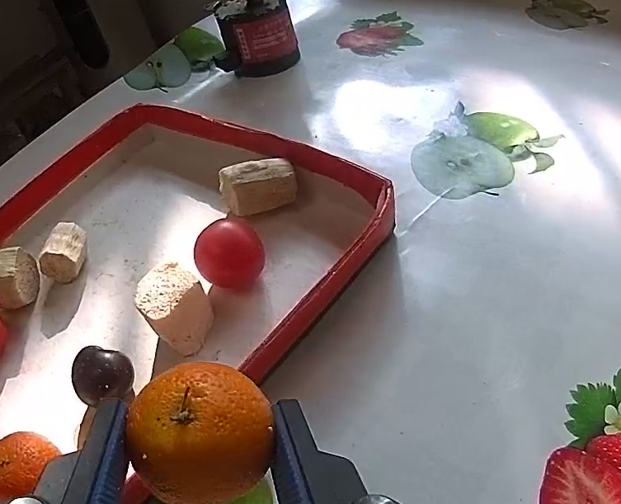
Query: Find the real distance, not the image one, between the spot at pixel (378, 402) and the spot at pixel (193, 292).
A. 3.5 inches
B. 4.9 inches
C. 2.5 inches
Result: A
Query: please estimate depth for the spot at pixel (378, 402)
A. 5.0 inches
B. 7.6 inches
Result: B
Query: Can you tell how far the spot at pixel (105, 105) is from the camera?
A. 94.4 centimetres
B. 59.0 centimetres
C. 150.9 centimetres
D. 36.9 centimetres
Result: D
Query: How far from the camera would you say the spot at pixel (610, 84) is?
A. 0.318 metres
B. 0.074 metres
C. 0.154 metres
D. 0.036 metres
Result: A
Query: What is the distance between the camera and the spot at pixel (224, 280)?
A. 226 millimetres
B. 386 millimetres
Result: A
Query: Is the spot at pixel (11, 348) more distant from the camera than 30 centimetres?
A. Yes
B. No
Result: B
